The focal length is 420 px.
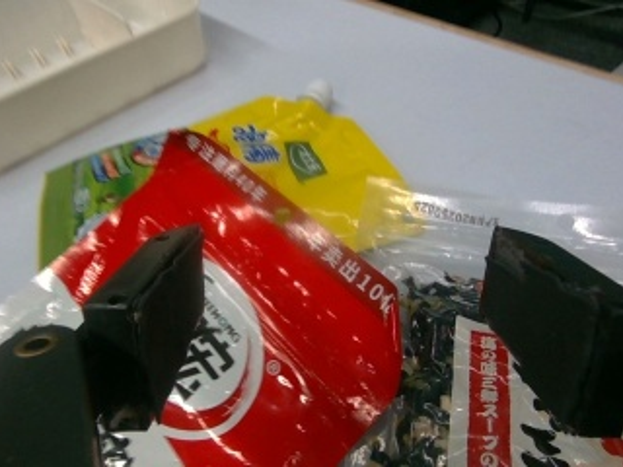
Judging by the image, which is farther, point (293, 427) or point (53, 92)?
point (53, 92)

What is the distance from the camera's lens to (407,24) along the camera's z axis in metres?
0.380

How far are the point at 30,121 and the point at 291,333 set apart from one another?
24.6 cm

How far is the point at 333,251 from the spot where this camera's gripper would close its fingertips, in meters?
0.054

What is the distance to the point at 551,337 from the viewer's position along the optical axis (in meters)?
0.078

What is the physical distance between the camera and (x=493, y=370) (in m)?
0.158

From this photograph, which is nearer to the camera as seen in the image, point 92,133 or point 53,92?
point 53,92

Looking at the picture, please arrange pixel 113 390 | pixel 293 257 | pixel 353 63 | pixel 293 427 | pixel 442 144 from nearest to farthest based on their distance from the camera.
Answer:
1. pixel 113 390
2. pixel 293 427
3. pixel 293 257
4. pixel 442 144
5. pixel 353 63

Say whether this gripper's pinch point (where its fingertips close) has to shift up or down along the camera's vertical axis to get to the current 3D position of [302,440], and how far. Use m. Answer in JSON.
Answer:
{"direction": "down", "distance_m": 0.065}

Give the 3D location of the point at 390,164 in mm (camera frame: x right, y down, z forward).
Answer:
(47, -41, 254)

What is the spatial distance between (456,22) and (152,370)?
67.53 inches

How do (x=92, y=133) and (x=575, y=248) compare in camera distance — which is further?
(x=92, y=133)

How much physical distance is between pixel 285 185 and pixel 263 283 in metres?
0.089

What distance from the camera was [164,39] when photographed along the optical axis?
0.314 metres

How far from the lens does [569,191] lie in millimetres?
240

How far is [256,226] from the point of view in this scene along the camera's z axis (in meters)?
0.181

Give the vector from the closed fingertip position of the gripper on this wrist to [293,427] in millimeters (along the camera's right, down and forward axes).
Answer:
(-13, 61, 35)

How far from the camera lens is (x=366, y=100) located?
12.24 inches

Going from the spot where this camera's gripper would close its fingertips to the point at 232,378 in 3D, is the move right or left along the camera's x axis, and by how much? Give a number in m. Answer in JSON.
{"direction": "left", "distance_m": 0.036}

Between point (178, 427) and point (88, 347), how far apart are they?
11.2cm

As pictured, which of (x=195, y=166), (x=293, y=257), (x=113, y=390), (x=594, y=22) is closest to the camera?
(x=113, y=390)

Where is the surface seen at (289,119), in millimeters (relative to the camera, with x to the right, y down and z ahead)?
(-15, -76, 281)

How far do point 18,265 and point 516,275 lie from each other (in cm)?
25.8

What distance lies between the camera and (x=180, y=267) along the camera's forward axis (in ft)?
0.268

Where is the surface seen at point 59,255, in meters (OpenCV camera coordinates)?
(-0.131, 0.012, 0.215)

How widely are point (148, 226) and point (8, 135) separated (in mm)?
159

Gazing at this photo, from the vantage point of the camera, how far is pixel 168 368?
7.5cm
